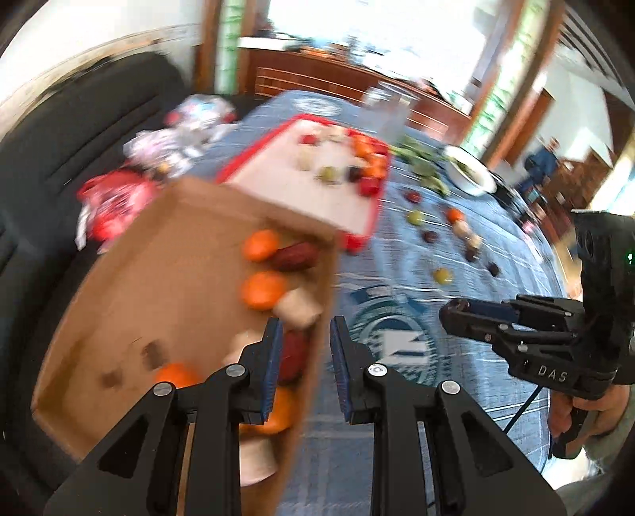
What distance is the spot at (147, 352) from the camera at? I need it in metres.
0.165 m

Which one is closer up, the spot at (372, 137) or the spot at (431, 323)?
The spot at (431, 323)

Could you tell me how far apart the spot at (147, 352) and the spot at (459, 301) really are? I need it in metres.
0.257 m

